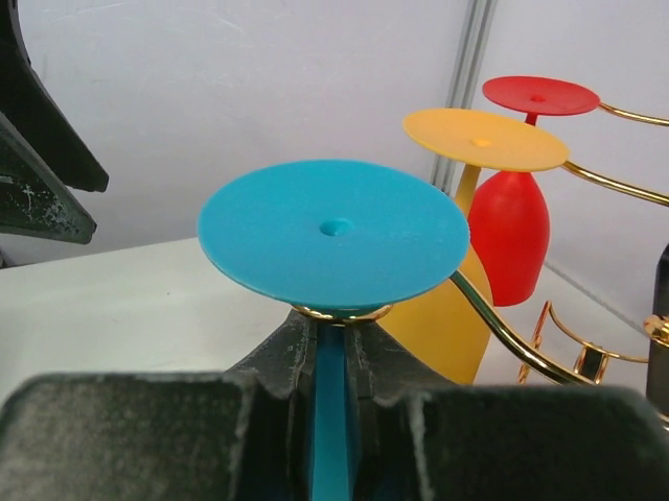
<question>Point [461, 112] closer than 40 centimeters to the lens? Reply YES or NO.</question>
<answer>YES</answer>
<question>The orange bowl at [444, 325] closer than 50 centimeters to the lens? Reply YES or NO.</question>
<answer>YES</answer>
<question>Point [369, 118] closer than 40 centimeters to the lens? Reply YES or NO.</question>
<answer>NO</answer>
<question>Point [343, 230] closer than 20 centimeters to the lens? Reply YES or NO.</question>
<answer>YES</answer>
